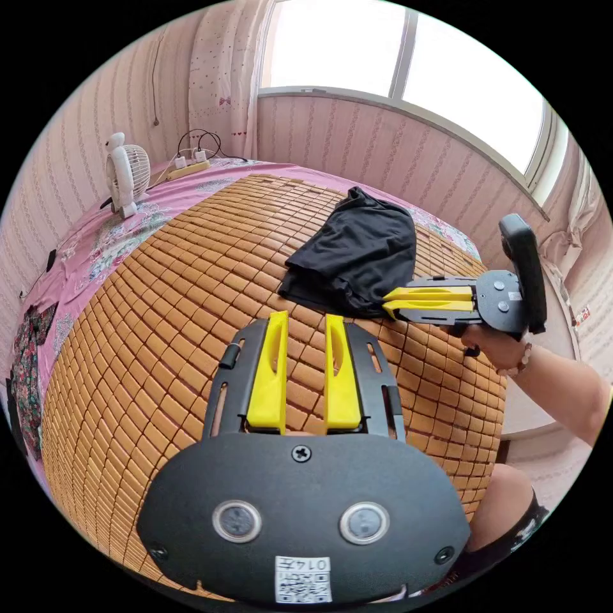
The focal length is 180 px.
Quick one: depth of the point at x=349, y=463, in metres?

0.043 metres

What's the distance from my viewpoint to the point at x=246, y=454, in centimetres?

4.4 centimetres

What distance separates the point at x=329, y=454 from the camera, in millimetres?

46 millimetres

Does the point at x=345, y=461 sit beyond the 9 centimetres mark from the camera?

No

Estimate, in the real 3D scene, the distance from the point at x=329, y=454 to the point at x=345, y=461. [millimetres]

6 millimetres

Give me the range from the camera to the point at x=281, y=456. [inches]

1.8 inches

